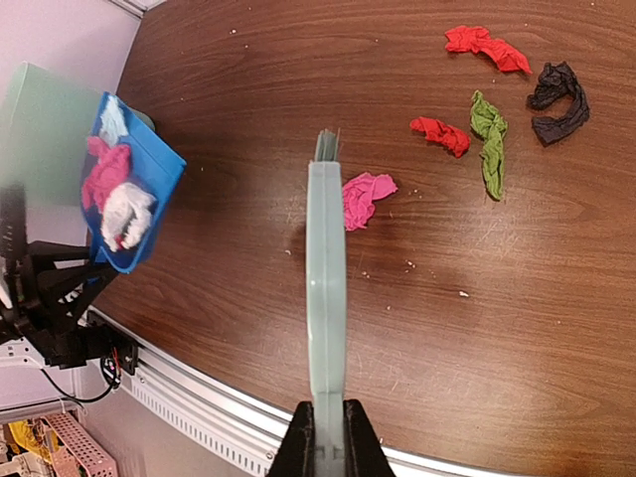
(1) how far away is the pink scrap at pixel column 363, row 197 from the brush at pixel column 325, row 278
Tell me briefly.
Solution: ~27 centimeters
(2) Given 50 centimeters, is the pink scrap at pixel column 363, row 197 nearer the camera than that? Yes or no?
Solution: Yes.
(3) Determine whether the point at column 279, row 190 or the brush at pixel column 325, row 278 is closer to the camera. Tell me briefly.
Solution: The brush at pixel column 325, row 278, I think.
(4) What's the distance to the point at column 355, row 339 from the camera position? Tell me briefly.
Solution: Roughly 35 centimeters from the viewpoint.
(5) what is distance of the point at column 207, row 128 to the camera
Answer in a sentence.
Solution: It's 47 centimeters away.
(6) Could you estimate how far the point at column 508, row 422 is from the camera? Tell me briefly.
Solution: About 27 centimeters.
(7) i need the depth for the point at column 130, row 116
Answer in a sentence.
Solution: It's roughly 22 centimeters from the lens.
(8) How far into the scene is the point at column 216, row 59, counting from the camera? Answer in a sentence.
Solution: The depth is 48 centimeters.
